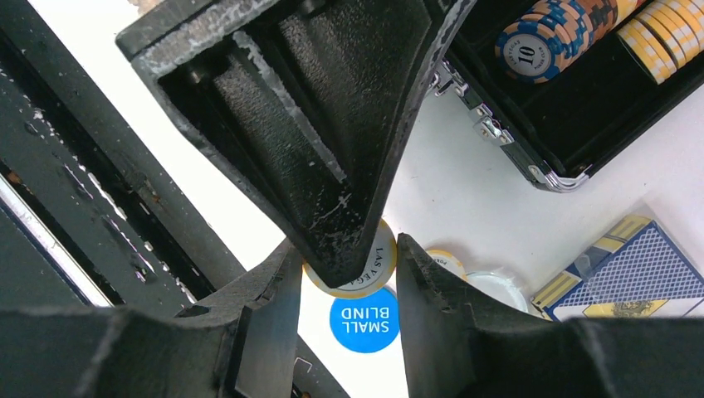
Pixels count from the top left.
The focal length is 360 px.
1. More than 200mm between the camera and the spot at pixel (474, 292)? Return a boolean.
False
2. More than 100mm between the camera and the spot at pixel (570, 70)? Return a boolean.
True
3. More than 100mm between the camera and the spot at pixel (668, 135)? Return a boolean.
True
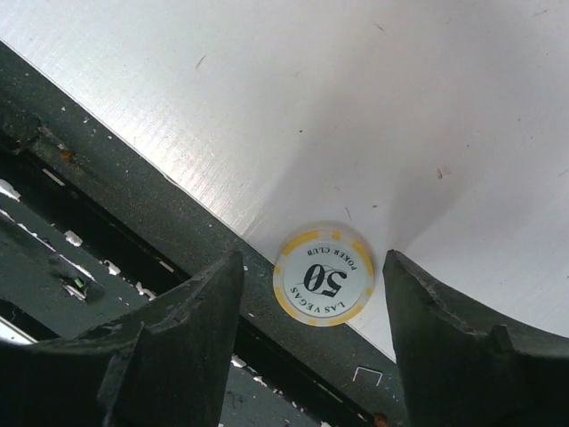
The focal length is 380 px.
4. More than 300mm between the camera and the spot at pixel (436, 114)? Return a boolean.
False
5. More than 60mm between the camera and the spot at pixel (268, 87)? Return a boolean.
True
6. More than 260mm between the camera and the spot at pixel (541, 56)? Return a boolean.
False
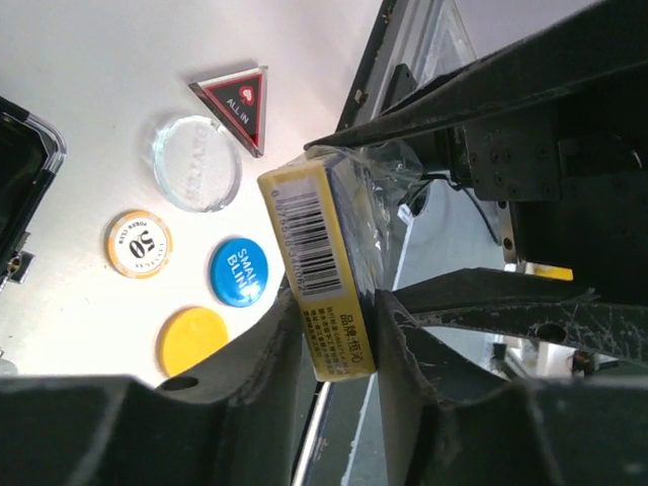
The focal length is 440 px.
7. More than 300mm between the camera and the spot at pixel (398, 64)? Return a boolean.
True
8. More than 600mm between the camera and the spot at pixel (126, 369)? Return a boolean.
False
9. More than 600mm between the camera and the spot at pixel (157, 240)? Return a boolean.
False
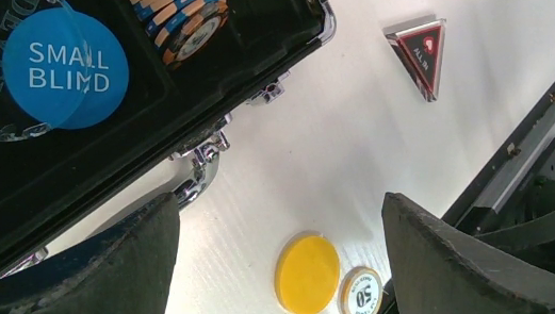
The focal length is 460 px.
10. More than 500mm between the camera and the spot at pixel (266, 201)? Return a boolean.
False
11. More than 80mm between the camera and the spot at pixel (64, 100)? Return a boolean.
True
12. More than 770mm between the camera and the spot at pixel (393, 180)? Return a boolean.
False
